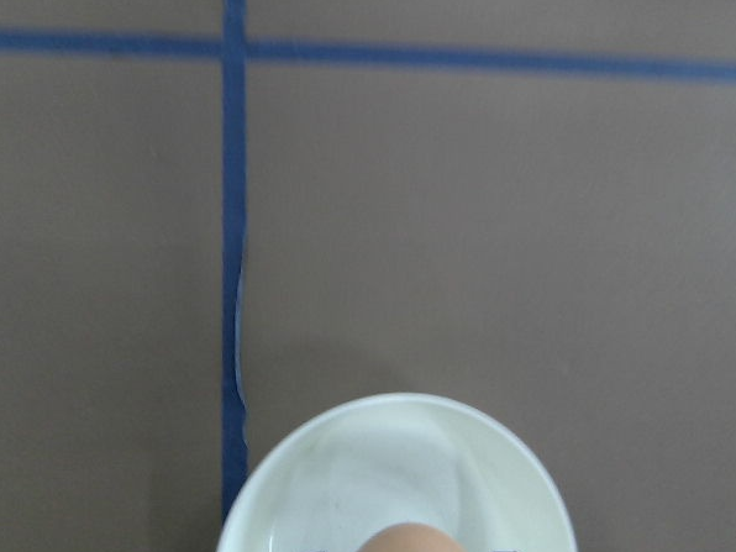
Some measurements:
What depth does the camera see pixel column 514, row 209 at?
256 millimeters
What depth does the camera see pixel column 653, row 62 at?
275 millimeters
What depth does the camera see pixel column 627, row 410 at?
252 millimeters
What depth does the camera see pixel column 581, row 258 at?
258 millimeters
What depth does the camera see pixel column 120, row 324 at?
227 millimeters
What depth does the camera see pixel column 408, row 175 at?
251 millimeters
